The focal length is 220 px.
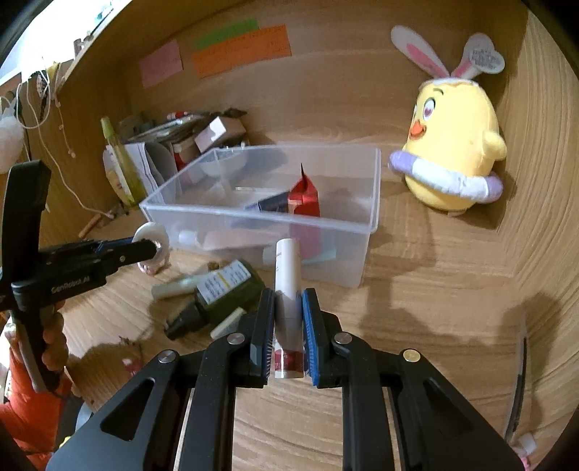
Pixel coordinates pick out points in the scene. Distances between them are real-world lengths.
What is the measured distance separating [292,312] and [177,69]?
53.0 cm

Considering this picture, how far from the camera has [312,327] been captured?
8.2cm

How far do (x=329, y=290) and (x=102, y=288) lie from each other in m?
0.314

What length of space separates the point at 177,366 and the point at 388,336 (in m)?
0.153

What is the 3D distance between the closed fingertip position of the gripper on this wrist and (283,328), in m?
0.026

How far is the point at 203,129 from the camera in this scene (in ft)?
1.170

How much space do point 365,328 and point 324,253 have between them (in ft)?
0.230

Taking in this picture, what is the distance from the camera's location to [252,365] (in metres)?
0.065

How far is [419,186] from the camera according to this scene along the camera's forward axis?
0.227 m

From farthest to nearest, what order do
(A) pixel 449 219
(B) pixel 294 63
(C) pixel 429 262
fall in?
(B) pixel 294 63 → (A) pixel 449 219 → (C) pixel 429 262

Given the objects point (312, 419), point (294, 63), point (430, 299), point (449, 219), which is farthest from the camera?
point (294, 63)

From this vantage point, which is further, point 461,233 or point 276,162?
point 276,162

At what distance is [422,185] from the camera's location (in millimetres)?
220

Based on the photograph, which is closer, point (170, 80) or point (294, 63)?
point (294, 63)

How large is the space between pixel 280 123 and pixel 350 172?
18.8 centimetres

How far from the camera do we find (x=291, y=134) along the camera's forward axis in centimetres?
38.7

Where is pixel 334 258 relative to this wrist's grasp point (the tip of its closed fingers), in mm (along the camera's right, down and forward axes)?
(38, -23, 45)

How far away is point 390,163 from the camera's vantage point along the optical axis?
0.257 meters

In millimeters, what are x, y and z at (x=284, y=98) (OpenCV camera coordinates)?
(-1, -254, 342)

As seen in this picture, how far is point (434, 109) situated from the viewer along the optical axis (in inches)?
6.95

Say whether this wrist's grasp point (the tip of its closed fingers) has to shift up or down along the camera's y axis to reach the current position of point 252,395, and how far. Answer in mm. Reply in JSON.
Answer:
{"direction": "down", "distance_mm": 77}

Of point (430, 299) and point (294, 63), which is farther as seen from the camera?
point (294, 63)

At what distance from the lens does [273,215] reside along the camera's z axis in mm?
168

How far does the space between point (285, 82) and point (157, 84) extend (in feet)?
1.071

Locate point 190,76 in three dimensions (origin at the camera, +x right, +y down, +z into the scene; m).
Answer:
(-0.203, -0.348, 0.350)

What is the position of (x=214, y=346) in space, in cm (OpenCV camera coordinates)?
(-2.5, 3.7, 7.0)

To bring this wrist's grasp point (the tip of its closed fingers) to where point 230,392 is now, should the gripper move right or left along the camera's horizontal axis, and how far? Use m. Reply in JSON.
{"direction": "left", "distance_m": 0.017}
